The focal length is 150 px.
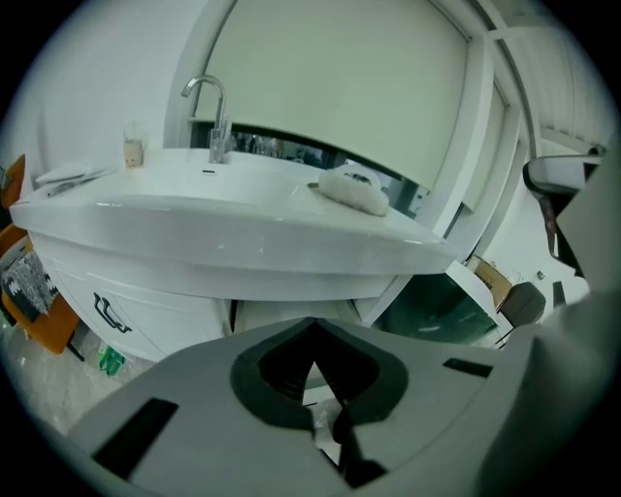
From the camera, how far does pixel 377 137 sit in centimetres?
63.7

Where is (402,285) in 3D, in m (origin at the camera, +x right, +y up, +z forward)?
(0.161, -0.069, 0.228)

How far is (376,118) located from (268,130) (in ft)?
1.856

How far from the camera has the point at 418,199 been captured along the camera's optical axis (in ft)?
3.918

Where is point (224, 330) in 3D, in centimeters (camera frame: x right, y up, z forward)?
(-17.3, -17.0, 24.7)

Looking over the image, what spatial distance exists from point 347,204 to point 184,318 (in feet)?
1.327

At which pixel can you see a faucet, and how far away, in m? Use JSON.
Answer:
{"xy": [217, 143], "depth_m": 0.330}

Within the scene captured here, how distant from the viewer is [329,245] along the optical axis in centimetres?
12.3

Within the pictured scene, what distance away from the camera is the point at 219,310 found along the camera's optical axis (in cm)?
21.5

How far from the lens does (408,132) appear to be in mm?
632

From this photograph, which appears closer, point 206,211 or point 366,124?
point 206,211

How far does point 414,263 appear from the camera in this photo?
168 millimetres

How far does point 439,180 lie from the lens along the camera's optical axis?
2.727 ft

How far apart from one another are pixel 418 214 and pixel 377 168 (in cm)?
50.8

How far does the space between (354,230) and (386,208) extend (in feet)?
0.826

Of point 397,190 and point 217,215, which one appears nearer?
point 217,215

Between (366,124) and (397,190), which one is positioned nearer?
(366,124)

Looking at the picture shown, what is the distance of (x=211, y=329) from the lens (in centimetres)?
23.2

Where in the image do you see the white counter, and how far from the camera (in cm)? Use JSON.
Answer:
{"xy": [223, 248], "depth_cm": 12.1}

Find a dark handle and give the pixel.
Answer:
(109, 313)
